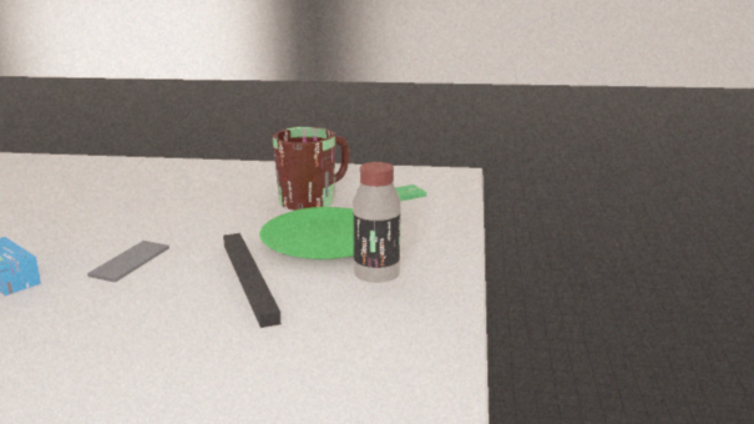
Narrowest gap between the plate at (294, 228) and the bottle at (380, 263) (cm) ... 0.5cm
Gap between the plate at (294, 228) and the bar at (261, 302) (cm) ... 1.7cm
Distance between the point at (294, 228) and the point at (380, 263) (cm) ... 15.2cm
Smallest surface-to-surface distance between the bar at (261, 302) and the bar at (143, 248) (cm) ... 5.5cm
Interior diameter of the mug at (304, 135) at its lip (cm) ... 6.3cm
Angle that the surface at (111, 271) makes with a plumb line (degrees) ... 89°
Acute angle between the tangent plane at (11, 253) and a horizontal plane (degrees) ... 0°
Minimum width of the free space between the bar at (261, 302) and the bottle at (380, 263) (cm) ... 8.6cm
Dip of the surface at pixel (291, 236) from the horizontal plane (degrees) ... 0°
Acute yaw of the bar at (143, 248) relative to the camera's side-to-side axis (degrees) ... 68°
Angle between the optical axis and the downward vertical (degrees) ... 69°
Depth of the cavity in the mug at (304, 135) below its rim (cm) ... 7.7cm
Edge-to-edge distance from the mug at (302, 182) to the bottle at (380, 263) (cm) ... 15.1cm
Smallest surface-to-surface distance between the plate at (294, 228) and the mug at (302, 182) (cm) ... 1.6cm
